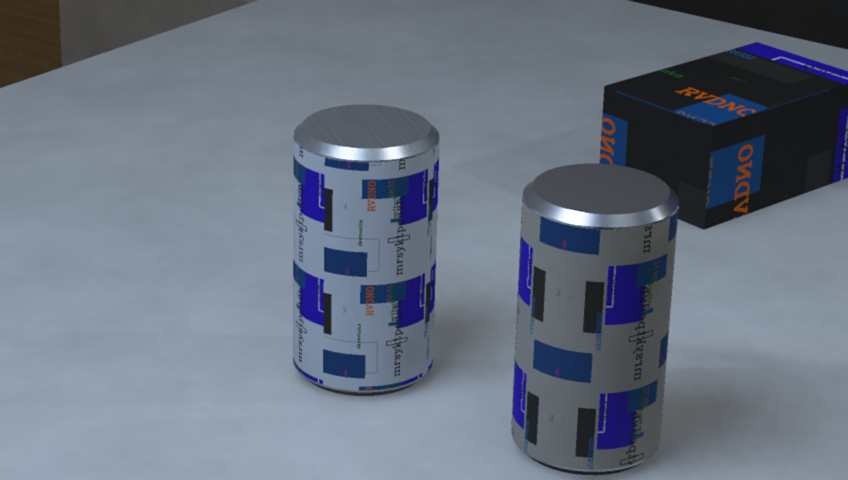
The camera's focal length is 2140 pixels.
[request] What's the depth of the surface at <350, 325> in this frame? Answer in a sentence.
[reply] I'd say 38.2 inches.
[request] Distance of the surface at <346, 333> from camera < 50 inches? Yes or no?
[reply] yes
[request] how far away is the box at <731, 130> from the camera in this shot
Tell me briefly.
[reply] 46.0 inches or so.
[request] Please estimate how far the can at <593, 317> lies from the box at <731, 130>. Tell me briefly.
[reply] About 12.1 inches apart.
